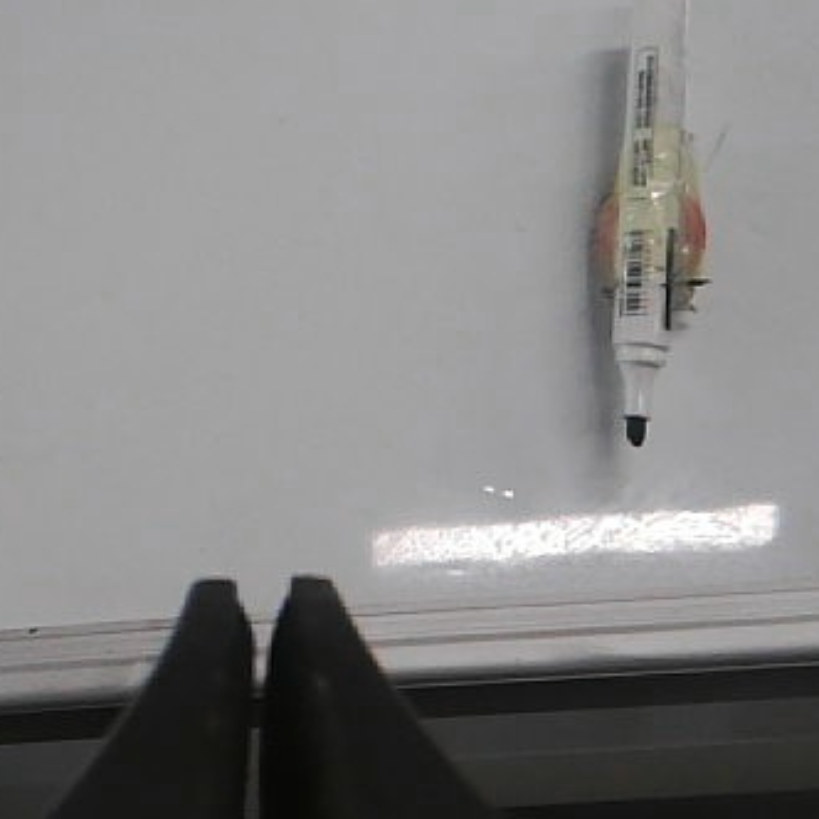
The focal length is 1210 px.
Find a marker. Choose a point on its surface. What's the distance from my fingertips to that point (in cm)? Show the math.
Where the fingertips would meet: pixel (256, 666), depth ≈ 11.6 cm
Marker: pixel (650, 223), depth ≈ 32.6 cm
Forward = object depth - fingertip depth = 32.6 - 11.6 = 21.0 cm
Right of the fingertips ≈ 10.4 cm
Down from the fingertips ≈ -5.9 cm
Distance = √(forward² + right² + down²) = √(21.0² + 10.4² + (-5.9)²) = 24.2 cm
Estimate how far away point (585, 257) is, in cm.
34.7
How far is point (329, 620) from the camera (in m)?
0.10
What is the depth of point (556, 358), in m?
0.34
